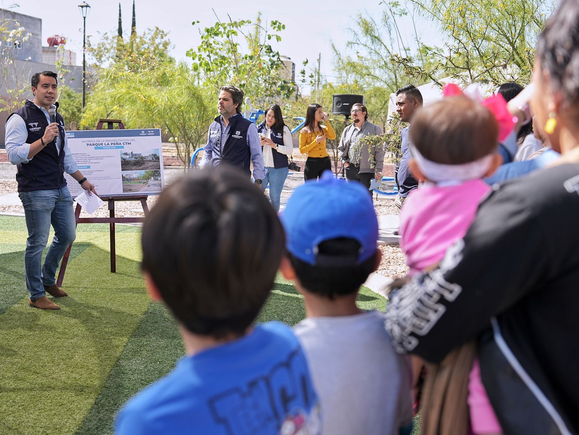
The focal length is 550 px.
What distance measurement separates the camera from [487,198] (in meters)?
1.08

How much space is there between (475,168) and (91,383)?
2.90m

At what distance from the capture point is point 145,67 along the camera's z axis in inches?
798

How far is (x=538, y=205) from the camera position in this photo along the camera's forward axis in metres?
0.98

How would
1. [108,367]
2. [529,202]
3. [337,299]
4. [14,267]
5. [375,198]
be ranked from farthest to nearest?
1. [375,198]
2. [14,267]
3. [108,367]
4. [337,299]
5. [529,202]

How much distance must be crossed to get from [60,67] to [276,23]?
40.3 feet

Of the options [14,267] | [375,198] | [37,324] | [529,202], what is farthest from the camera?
[375,198]

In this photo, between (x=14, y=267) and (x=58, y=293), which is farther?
(x=14, y=267)

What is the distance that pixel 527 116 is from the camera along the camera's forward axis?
1.34m

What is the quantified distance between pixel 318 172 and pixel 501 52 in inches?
127

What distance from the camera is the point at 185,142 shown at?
1363 centimetres

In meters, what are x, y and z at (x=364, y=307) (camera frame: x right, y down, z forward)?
(0.65, 0.79, 4.85)

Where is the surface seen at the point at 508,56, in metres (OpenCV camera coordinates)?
(2.73, -2.01, 6.96)

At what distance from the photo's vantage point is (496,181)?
4.30 ft

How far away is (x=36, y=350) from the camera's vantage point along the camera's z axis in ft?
12.5

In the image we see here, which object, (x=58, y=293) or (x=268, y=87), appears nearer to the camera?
(x=58, y=293)

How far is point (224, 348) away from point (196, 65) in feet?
40.0

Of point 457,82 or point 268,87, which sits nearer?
point 457,82

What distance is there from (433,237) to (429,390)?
328 mm

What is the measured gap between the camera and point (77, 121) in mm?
26971

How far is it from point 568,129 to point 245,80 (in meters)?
12.0

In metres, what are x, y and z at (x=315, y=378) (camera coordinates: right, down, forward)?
(0.06, 0.37, 1.26)

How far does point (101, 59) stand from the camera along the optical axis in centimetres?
2696
